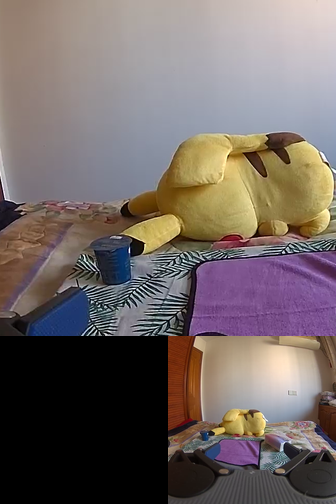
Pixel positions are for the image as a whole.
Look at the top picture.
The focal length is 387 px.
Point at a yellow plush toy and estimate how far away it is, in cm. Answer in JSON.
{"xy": [243, 189], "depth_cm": 80.9}
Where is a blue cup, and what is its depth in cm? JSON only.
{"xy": [112, 260], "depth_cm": 59.2}
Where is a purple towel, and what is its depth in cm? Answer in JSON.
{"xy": [274, 293], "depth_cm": 53.9}
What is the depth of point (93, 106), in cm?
177.8
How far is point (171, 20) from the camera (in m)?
1.67
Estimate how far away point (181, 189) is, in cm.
78.4
